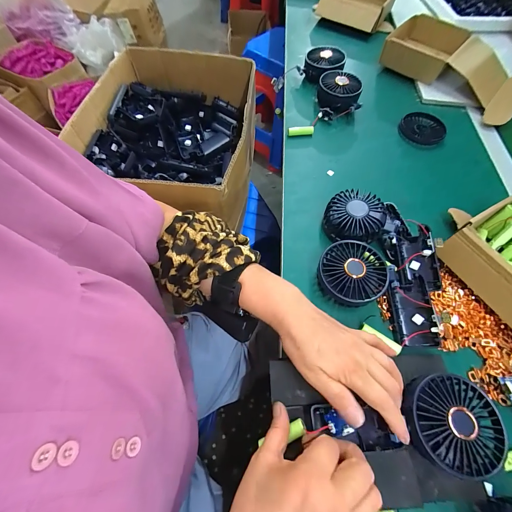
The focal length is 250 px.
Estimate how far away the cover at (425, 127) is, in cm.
51.0
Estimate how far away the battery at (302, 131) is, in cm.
49.6
